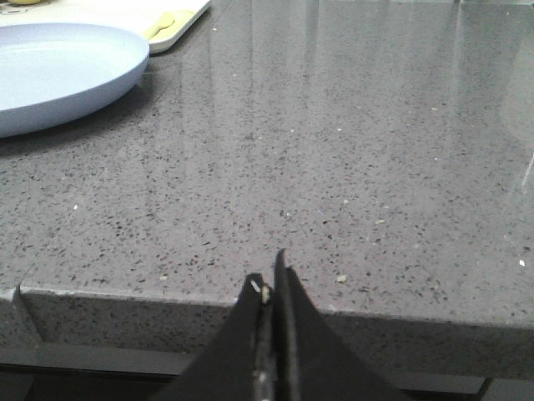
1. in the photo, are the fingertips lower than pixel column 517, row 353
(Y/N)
N
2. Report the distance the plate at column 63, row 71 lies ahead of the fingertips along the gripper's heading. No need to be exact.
0.30 metres
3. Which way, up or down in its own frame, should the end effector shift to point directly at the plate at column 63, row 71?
up
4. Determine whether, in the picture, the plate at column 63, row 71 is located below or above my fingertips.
above
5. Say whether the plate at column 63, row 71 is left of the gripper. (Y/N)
Y
